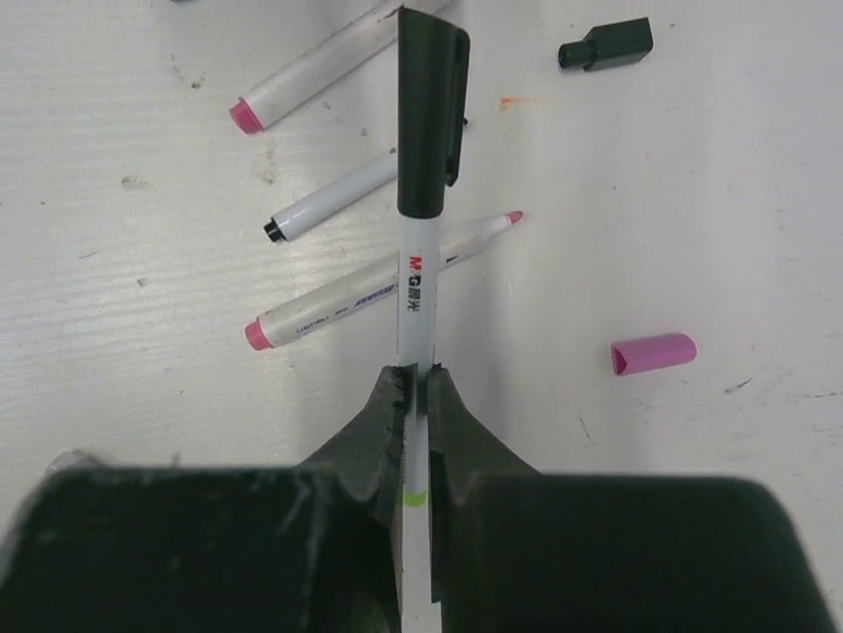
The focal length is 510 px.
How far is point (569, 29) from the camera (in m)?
0.199
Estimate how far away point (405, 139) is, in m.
0.108
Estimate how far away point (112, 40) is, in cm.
18.1
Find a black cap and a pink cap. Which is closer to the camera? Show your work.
Black cap: at (431, 45), depth: about 9.8 cm
Pink cap: at (642, 355), depth: about 19.8 cm
Depths: 9.8 < 19.8
Answer: black cap
